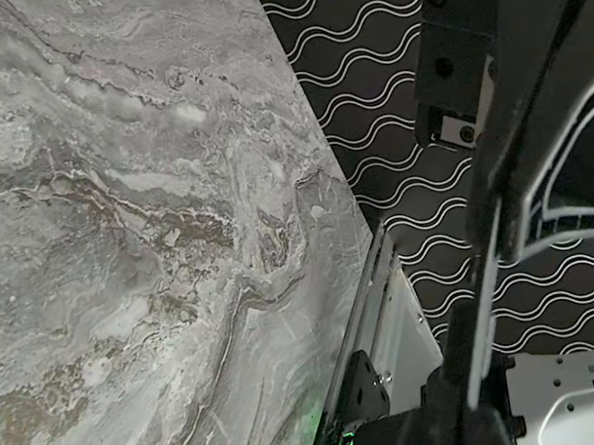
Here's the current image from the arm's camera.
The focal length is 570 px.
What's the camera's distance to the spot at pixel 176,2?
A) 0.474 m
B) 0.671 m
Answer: A) 0.474 m
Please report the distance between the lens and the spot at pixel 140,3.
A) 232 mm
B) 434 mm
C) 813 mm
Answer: B) 434 mm
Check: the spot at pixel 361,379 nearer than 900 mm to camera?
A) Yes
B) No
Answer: A) Yes
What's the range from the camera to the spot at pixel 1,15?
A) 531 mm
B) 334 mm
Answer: B) 334 mm
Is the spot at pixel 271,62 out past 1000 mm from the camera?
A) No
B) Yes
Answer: A) No
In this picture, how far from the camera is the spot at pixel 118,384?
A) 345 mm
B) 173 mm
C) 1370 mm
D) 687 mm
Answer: A) 345 mm
